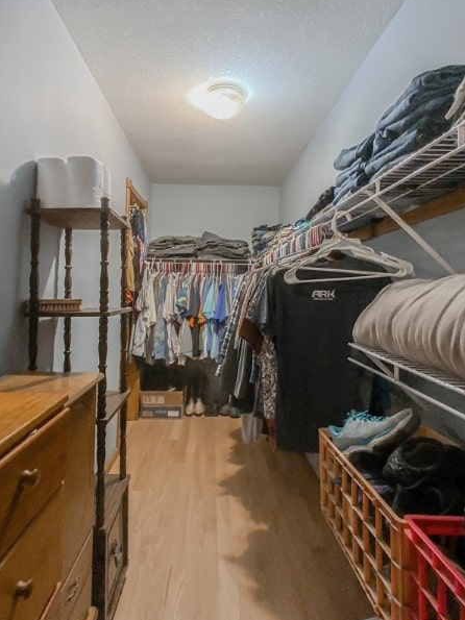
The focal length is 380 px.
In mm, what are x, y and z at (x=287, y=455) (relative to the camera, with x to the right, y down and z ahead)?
(395, 1046, 2679)

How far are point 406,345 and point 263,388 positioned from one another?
101 cm

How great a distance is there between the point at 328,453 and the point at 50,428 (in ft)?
2.93

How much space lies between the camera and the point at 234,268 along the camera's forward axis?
151 inches

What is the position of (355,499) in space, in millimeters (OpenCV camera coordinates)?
(351, 542, 1056)

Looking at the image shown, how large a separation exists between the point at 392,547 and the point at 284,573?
99 cm

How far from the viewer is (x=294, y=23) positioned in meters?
1.70

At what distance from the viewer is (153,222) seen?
4303mm

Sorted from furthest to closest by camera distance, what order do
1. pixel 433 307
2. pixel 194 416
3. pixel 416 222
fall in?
1. pixel 194 416
2. pixel 416 222
3. pixel 433 307

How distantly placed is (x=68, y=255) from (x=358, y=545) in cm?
153

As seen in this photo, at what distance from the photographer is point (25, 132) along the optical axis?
142 cm

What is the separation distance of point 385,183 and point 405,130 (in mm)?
158

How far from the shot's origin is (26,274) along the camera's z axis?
1438 millimetres

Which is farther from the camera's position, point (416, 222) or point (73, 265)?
point (73, 265)

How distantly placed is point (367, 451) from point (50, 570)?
0.84 m

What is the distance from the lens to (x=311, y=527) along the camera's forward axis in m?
1.88

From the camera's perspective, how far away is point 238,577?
5.10 ft

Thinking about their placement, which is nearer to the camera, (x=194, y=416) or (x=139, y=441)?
(x=139, y=441)

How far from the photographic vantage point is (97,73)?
7.00ft

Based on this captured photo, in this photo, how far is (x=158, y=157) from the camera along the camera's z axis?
3462 mm

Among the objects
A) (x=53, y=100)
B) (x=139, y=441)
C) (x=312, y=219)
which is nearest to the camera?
(x=53, y=100)

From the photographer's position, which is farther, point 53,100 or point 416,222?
point 53,100

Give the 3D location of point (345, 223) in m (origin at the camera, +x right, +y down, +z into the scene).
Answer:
(0.53, -0.40, 1.76)
